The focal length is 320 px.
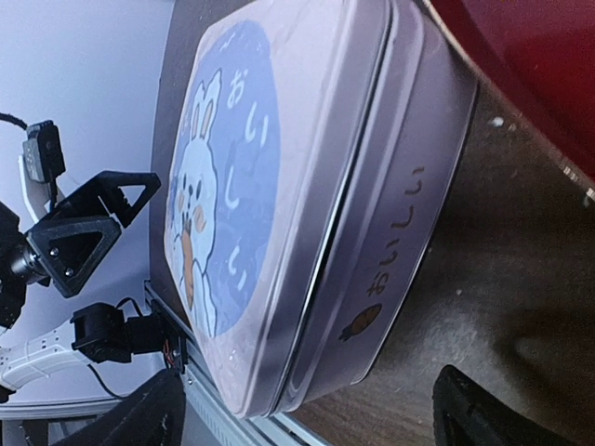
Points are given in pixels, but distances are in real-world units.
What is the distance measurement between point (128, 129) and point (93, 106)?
101 millimetres

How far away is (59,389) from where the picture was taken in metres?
0.48

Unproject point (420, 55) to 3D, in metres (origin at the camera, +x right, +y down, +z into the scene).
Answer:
(0.035, -0.049, 0.080)

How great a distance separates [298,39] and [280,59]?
1.0cm

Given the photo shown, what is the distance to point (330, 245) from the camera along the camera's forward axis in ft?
0.30

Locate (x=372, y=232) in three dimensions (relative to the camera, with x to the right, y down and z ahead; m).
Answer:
(0.022, 0.004, 0.099)

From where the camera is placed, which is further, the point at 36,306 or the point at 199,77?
the point at 36,306

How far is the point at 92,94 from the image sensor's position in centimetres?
54.6

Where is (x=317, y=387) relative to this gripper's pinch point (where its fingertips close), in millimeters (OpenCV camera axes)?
(5, 18, 33)

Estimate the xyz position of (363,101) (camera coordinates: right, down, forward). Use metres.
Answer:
(0.016, -0.032, 0.079)

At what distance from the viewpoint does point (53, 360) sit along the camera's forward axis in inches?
13.18

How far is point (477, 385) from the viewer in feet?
0.24

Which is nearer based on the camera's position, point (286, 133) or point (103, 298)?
point (286, 133)

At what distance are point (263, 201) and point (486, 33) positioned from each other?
4.12 inches

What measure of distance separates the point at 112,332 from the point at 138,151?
15.69 inches

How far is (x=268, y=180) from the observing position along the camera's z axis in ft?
0.32

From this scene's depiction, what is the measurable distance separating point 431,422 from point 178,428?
109 millimetres

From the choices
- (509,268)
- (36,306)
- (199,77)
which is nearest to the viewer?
(509,268)

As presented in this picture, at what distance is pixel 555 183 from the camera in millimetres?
83

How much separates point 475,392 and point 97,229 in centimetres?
24.4

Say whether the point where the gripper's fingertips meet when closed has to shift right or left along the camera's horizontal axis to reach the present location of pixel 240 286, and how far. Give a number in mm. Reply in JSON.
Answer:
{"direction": "left", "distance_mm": 24}

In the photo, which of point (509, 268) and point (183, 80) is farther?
point (183, 80)

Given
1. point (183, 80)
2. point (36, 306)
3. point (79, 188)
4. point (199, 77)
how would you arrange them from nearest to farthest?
point (199, 77) → point (79, 188) → point (183, 80) → point (36, 306)

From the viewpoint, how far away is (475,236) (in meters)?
0.11

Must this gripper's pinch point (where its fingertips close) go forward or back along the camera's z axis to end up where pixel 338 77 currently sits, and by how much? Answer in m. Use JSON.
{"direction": "back", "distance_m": 0.018}

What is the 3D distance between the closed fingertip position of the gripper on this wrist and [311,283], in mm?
36

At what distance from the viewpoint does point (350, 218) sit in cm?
9.1
